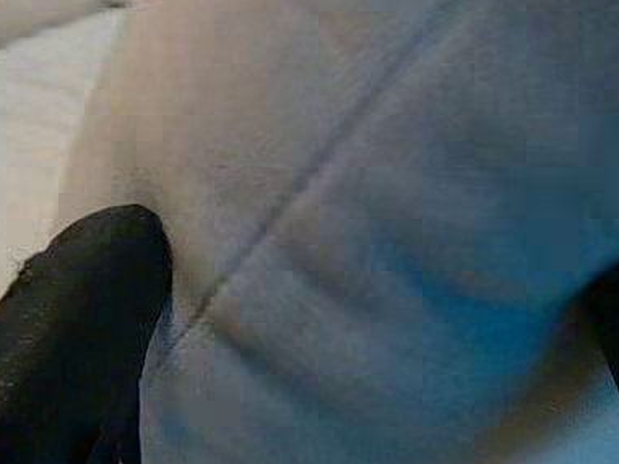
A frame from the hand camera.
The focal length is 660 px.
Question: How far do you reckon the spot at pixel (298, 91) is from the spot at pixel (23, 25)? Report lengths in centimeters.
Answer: 98.9 centimeters

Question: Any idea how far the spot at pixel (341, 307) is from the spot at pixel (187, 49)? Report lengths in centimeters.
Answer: 3.9 centimeters

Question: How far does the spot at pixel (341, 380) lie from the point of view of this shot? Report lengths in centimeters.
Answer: 9.0 centimeters

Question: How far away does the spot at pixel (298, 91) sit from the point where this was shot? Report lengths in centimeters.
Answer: 7.5 centimeters

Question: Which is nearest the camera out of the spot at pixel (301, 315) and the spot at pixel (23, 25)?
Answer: the spot at pixel (301, 315)

